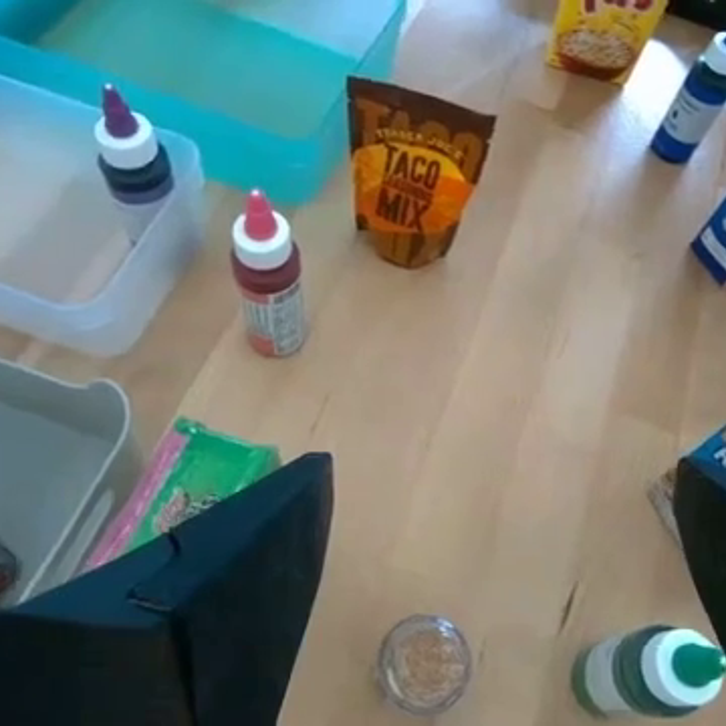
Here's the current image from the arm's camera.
Moving the red-capped bottle at <265, 285> toward the green-capped bottle at <648, 676>: is that a move to the left or to the right in this view?
Answer:
right
Image-space vertical direction needed to move the dark-capped bottle at <130, 150> onto the green-capped bottle at <648, 676>: up or down?
Answer:
down
To get the green-capped bottle at <648, 676> over to the brown taco-mix packet, would it have to go right or left in the image?
Answer:
left
I'm trying to figure out the layout here. Is the dark-capped bottle at <130, 150> on the left or the right of the red-capped bottle at <265, 285> in the photo?
Answer:
left
Which direction, right or left, would a robot push the dark-capped bottle at <130, 150> to get it to the tiny round jar?
Answer:
right
